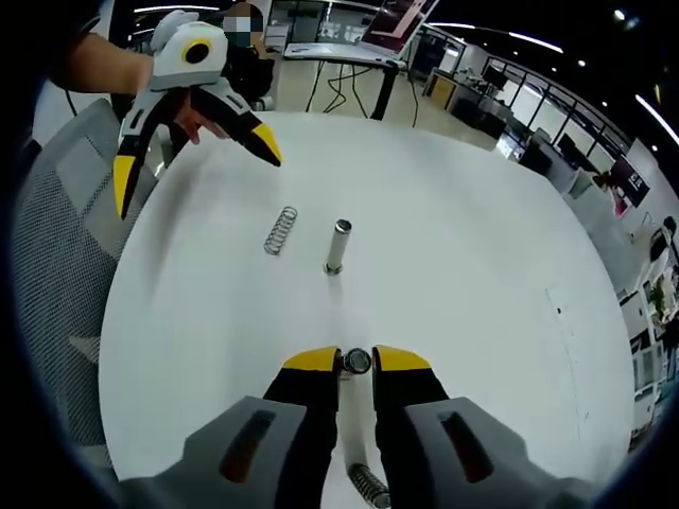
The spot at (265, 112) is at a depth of 0.395 m.
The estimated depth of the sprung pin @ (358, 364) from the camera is 0.114 m.
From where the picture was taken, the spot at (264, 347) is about 0.149 m away.
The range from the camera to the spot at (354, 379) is 0.148 m.
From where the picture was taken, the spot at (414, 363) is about 0.085 m away.
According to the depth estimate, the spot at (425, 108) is 3.451 m from the camera.
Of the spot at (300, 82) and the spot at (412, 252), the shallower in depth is the spot at (412, 252).
